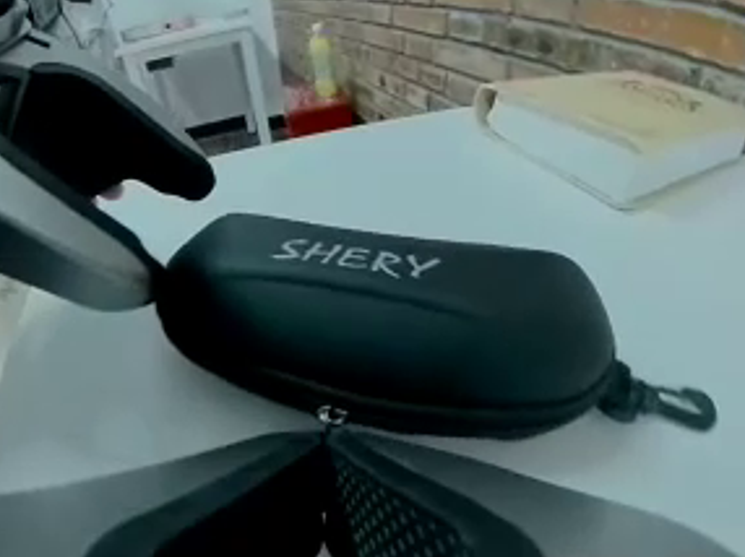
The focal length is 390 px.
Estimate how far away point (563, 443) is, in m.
0.12
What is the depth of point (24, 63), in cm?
12.9
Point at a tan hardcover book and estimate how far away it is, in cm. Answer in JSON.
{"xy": [623, 134], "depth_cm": 20.8}
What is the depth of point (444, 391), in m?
0.11
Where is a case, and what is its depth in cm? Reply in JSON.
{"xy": [397, 334], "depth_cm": 11.5}
